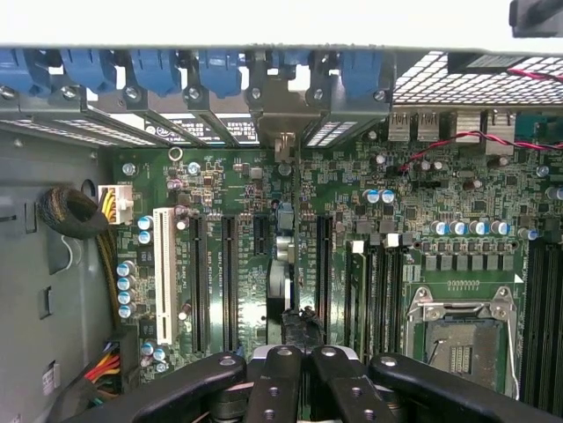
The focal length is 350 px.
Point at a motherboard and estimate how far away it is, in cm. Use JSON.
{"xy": [403, 253], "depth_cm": 22.2}
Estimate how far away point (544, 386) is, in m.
0.24
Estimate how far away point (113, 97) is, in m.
0.12
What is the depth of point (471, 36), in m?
0.07
